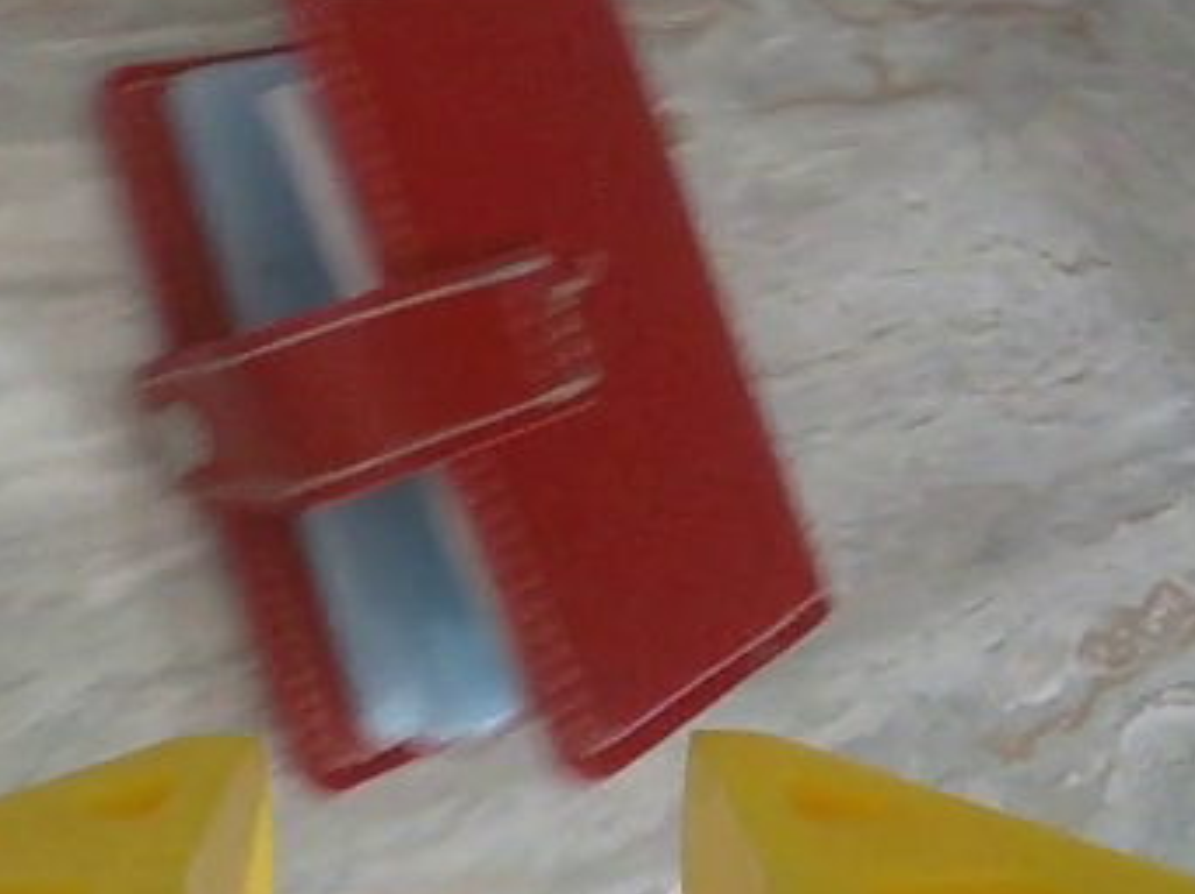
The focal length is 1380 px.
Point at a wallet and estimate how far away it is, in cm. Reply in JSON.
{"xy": [452, 403], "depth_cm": 16.2}
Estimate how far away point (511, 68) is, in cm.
18.7
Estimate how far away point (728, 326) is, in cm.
20.2
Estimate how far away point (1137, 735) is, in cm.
23.7
